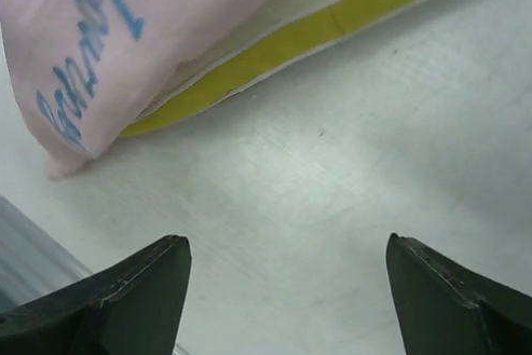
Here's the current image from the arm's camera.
1. I'd like the distance from the camera to the pink pillowcase.
It's about 7.2 inches away.
2. Is the pink pillowcase left or right of the gripper, and by how much?
Around 3.0 inches to the left.
